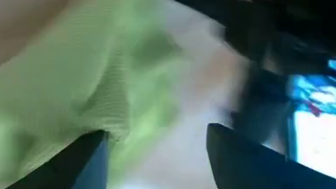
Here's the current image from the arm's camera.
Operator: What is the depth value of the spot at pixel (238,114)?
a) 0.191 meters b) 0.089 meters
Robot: a)
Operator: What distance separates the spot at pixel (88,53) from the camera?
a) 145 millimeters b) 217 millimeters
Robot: a)
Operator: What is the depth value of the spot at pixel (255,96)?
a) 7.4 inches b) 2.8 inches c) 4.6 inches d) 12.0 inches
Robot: a)
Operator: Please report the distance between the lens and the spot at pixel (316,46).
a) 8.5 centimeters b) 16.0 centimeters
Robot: b)
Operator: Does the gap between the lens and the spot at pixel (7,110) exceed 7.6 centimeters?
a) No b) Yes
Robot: b)
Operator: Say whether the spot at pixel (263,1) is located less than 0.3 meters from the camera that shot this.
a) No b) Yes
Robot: b)
